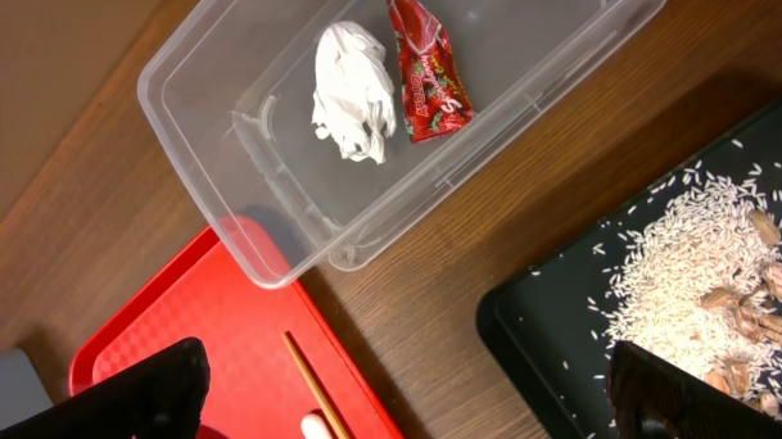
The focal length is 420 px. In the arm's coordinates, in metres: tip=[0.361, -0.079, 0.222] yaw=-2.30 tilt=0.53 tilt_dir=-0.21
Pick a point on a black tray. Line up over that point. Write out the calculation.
Black tray: at (537, 322)
Where the gripper would land: (492, 260)
Offset right in the image ≈ 0.033 m
Offset up in the image ≈ -0.044 m
Image right, in the arm's axes = (cos(yaw), sin(yaw)) = (cos(-2.30), sin(-2.30)) = (-0.666, -0.746)
Image up, in the arm's axes = (-sin(yaw), cos(yaw)) = (0.746, -0.666)
Move = offset right × image right + offset up × image up = 0.033 × (-0.666, -0.746) + (-0.044) × (0.746, -0.666) = (-0.055, 0.005) m
Goal = tip + move = (0.361, -0.079) + (-0.055, 0.005) = (0.306, -0.074) m
Length of the move = √((-0.055)² + 0.005²) = 0.055 m
Lined up already (within 0.02 m)? 0.055 ≥ 0.02, so no
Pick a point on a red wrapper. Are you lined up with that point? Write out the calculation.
Red wrapper: at (434, 96)
Where the gripper would land: (492, 260)
Offset right in the image ≈ -0.041 m
Offset up in the image ≈ 0.121 m
Image right, in the arm's axes = (cos(yaw), sin(yaw)) = (cos(-2.30), sin(-2.30)) = (-0.666, -0.746)
Image up, in the arm's axes = (-sin(yaw), cos(yaw)) = (0.746, -0.666)
Move = offset right × image right + offset up × image up = -0.041 × (-0.666, -0.746) + 0.121 × (0.746, -0.666) = (0.118, -0.050) m
Goal = tip + move = (0.361, -0.079) + (0.118, -0.050) = (0.479, -0.129) m
Length of the move = √(0.118² + (-0.050)²) = 0.128 m
Lined up (within 0.02 m)? 0.128 ≥ 0.02, so no
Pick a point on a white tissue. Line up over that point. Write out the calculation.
White tissue: at (355, 86)
Where the gripper would land: (492, 260)
Offset right in the image ≈ -0.100 m
Offset up in the image ≈ 0.130 m
Image right, in the arm's axes = (cos(yaw), sin(yaw)) = (cos(-2.30), sin(-2.30)) = (-0.666, -0.746)
Image up, in the arm's axes = (-sin(yaw), cos(yaw)) = (0.746, -0.666)
Move = offset right × image right + offset up × image up = -0.100 × (-0.666, -0.746) + 0.130 × (0.746, -0.666) = (0.164, -0.012) m
Goal = tip + move = (0.361, -0.079) + (0.164, -0.012) = (0.525, -0.091) m
Length of the move = √(0.164² + (-0.012)²) = 0.164 m
Lined up already (within 0.02 m)? 0.164 ≥ 0.02, so no
